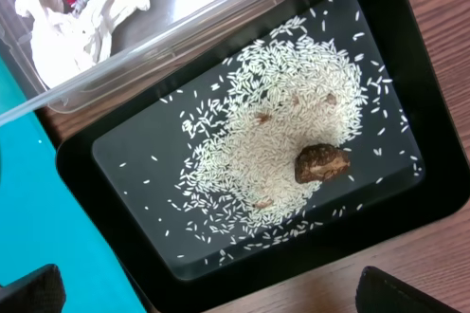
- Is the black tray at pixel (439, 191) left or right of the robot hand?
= right
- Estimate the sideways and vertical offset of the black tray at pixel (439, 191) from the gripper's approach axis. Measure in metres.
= 0.181 right / 0.044 down
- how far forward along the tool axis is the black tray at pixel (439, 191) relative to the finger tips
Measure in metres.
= 0.141
